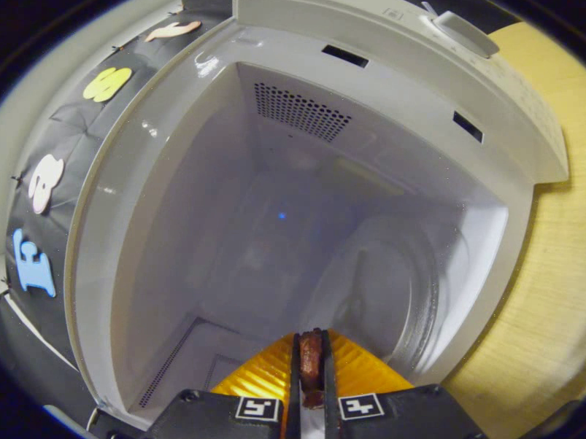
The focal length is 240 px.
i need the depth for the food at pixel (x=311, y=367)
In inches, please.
3.4in
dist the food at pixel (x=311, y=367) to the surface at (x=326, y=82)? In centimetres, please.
14.7cm
